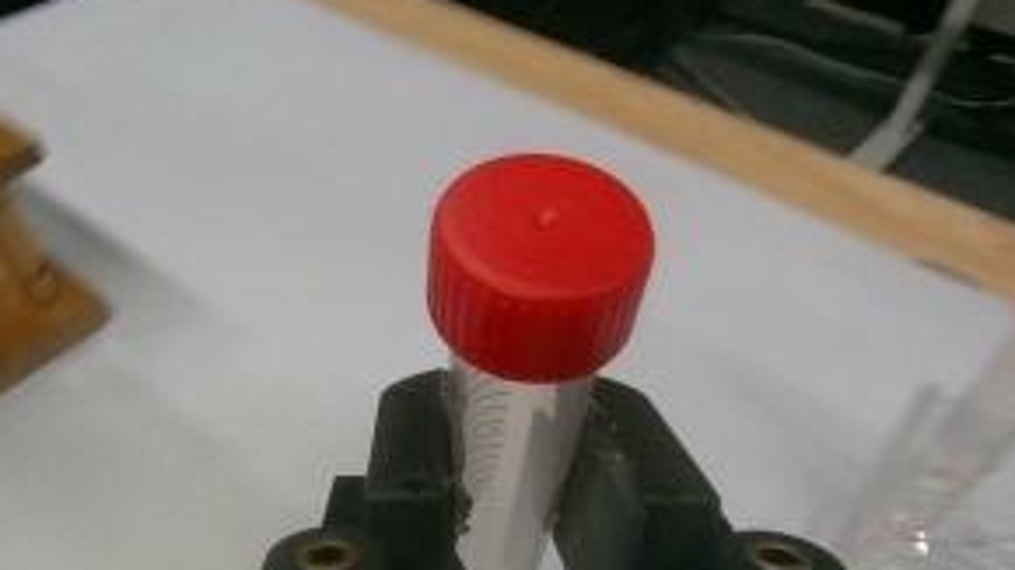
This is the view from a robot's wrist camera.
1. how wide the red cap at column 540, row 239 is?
1.9 centimetres
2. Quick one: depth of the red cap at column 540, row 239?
6.5 centimetres
